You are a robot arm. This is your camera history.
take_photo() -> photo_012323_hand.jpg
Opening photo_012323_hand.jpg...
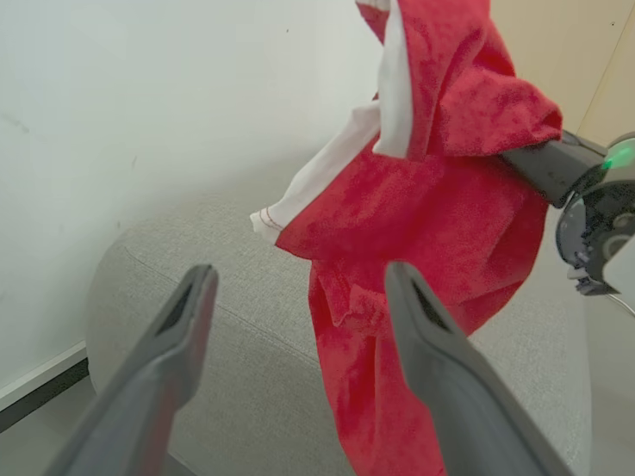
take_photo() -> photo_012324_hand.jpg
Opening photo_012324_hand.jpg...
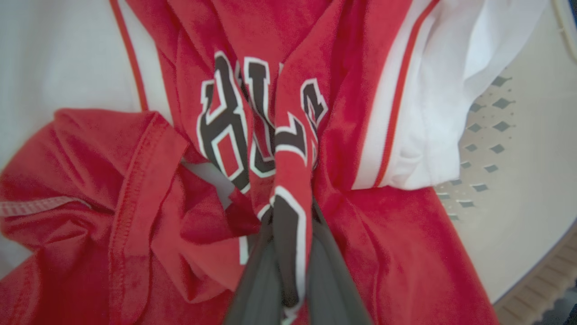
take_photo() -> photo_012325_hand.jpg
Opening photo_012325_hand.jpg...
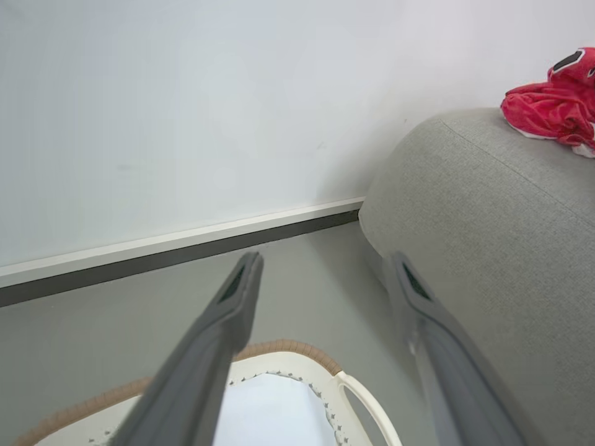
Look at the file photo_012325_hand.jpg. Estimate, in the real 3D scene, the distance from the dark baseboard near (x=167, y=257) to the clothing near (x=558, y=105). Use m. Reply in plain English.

Just about 0.602 metres.

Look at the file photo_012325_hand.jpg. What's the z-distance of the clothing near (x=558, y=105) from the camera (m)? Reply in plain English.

About 0.353 metres.

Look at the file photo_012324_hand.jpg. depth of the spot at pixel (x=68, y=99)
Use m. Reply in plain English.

Depth: 0.110 metres.

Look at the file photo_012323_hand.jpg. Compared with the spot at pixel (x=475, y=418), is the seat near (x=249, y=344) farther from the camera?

Yep.

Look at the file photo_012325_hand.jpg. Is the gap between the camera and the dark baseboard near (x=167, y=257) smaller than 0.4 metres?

Nope.

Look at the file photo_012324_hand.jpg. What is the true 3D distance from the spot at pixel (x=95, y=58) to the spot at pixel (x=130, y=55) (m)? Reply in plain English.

About 0.019 metres.

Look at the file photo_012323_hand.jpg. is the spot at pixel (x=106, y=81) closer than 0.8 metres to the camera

Yep.

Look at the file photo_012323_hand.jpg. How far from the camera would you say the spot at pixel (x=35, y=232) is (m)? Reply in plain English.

The camera is 0.522 metres from the spot at pixel (x=35, y=232).

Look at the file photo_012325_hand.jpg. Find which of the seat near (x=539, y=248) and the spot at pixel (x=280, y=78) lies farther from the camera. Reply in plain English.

The more distant is the spot at pixel (x=280, y=78).

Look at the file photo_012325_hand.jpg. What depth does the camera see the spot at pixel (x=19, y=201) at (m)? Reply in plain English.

0.356 metres from the camera.

